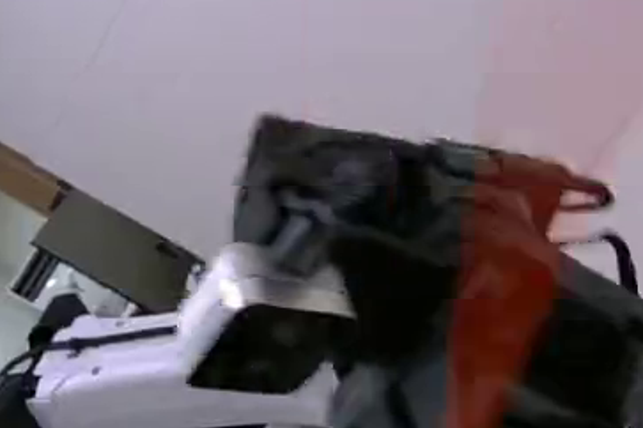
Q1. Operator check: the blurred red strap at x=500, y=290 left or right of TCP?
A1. Right

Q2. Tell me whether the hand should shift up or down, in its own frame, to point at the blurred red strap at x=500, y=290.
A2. Down

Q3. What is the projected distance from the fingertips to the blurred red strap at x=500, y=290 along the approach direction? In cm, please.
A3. 9.1 centimeters

